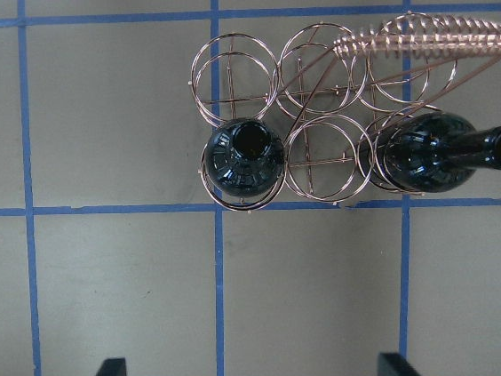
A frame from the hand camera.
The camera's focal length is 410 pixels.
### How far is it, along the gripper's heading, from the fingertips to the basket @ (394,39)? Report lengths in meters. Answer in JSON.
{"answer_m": 0.047}

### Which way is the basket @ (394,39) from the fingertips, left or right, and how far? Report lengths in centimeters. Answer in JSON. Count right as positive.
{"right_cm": 7.1}

